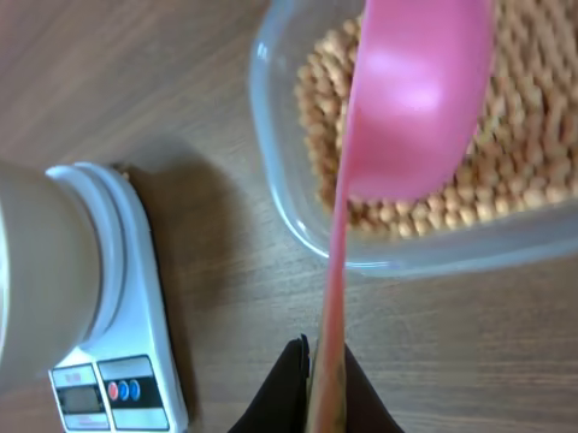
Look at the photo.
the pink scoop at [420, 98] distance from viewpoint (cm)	11
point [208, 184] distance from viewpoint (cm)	28
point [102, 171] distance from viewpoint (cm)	31
